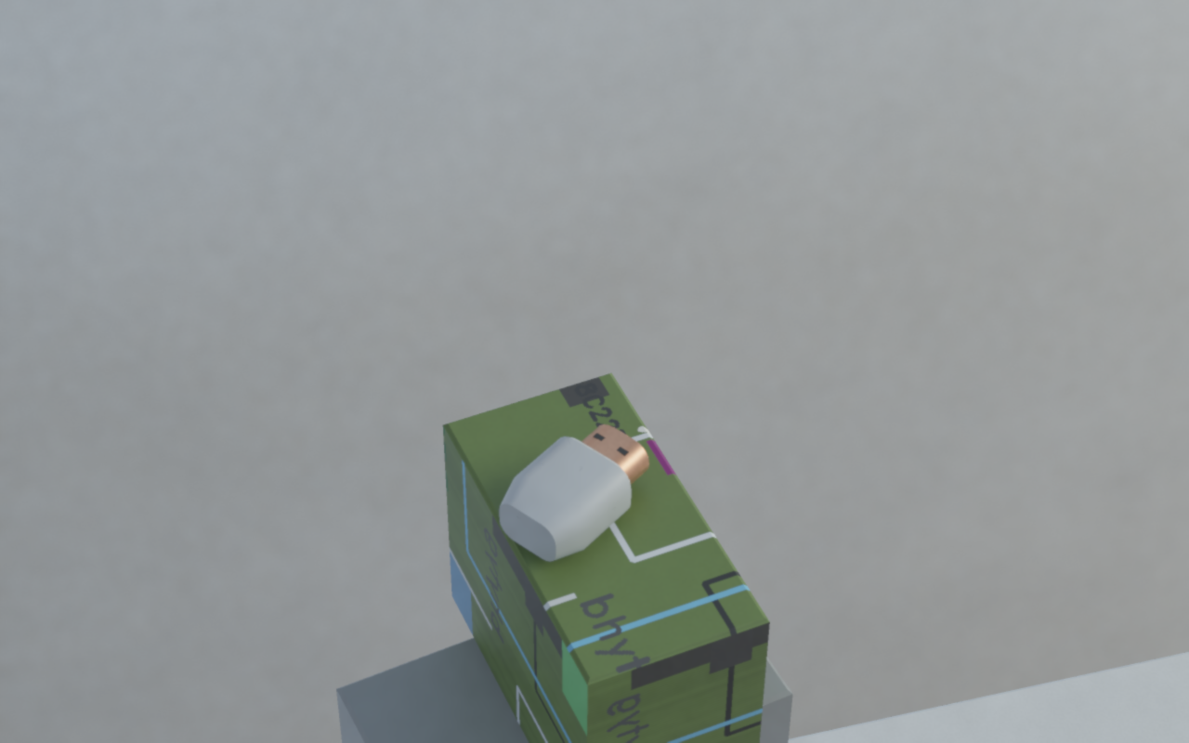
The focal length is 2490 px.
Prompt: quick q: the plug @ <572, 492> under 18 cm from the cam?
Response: No

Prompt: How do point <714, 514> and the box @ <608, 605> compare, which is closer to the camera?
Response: The box @ <608, 605>

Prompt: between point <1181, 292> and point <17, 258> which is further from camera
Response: Point <1181, 292>

